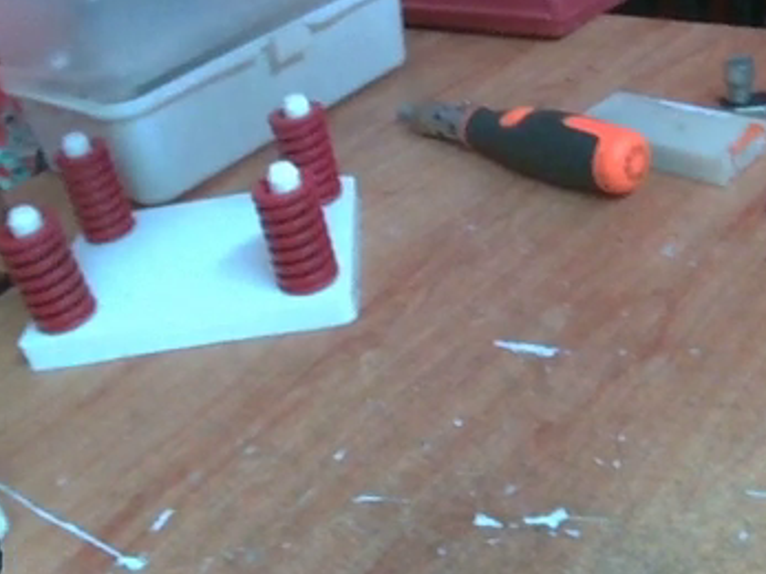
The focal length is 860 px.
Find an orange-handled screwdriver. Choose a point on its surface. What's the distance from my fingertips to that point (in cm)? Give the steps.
Where the fingertips would meet: at (405, 520), depth ≈ 9.5 cm
Orange-handled screwdriver: at (568, 151), depth ≈ 44.9 cm
Forward = object depth − fingertip depth = 44.9 − 9.5 = 35.4 cm
Right of the fingertips ≈ 8.7 cm
Down from the fingertips ≈ -6.8 cm
Total distance = √(forward² + right² + down²) = √(35.4² + 8.7² + (-6.8)²) = 37.1 cm
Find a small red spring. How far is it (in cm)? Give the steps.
Pixel: (34, 246)
Edge pixels: (15, 207), (71, 327)
Span in the image = √((71 − 15)² + (327 − 207)²) = 132 px
Actual span ≈ 6.1 cm
Depth = focal length × actual span ÷ span in the image = 860 × 6.1 ÷ 132 = 39.7 cm
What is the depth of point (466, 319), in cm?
38.7
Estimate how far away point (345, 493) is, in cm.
31.1
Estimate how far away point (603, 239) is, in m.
0.422
